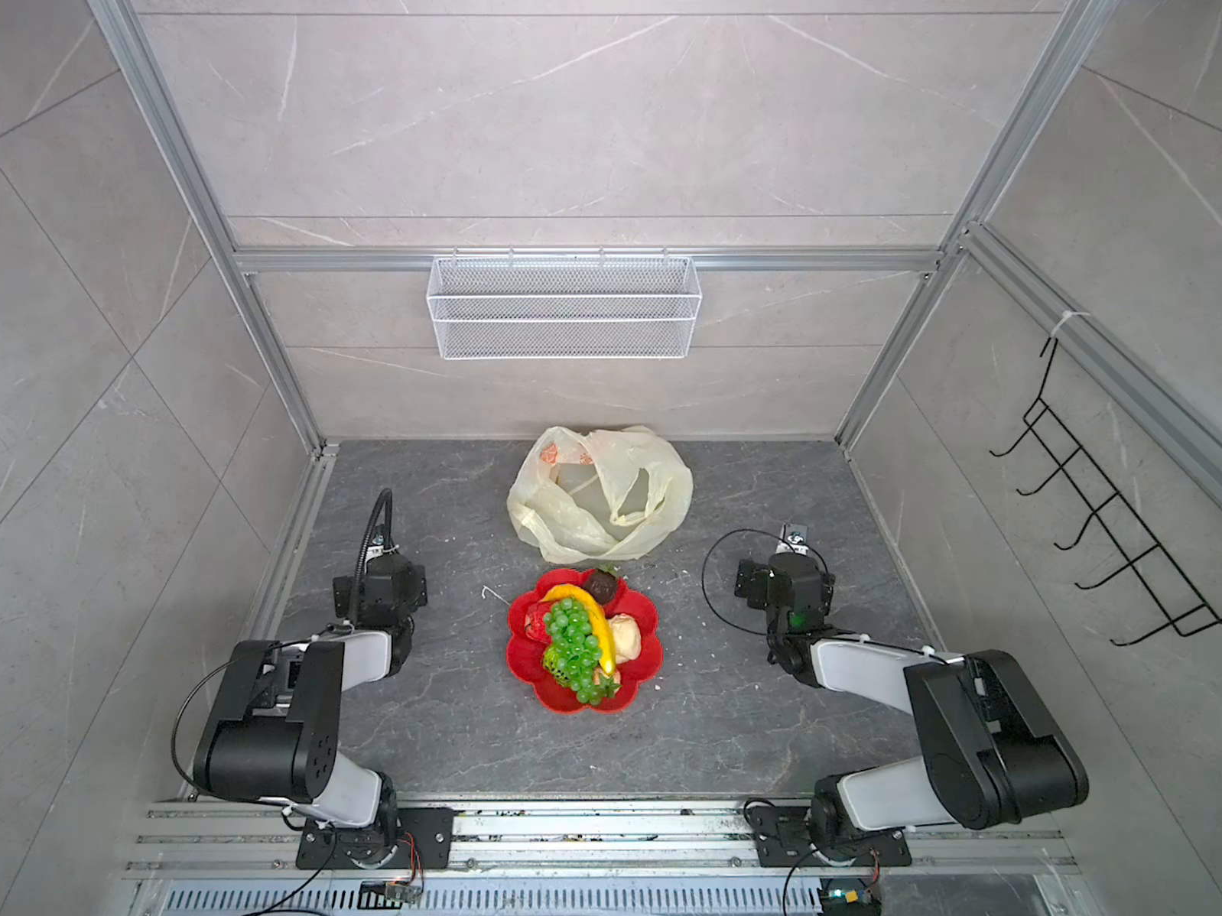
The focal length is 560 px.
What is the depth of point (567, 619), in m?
0.81
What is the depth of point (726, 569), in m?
1.02
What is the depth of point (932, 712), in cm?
46.7
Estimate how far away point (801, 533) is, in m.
0.82
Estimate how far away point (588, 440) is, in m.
1.03
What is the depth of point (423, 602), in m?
0.92
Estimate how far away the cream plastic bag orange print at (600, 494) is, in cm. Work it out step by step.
Edges: (507, 492), (693, 495)
True span ≈ 33.4 cm
Span in pixels = √((693 − 507)² + (495 − 492)²) = 186 px
Depth = focal length × true span ÷ span in pixels = 560 × 33.4 ÷ 186 = 100.6 cm
